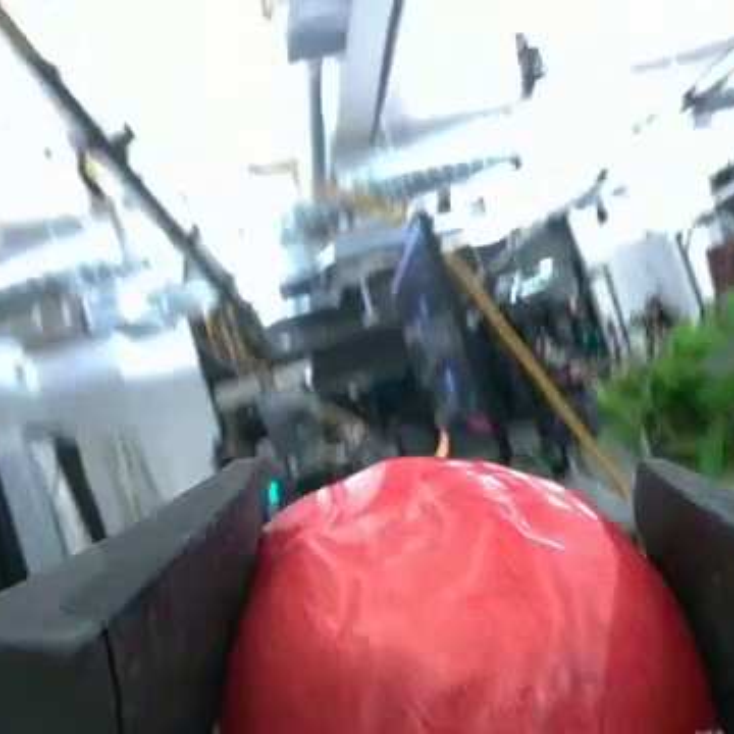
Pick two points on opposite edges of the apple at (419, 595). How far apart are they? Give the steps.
Physical span ≈ 5.9 cm
Opposite edges: (249, 595), (671, 595)
Span in pixels = 671 − 249 = 422 px
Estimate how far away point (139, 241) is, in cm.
410.1
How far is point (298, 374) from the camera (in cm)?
435.4
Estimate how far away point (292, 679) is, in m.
0.081
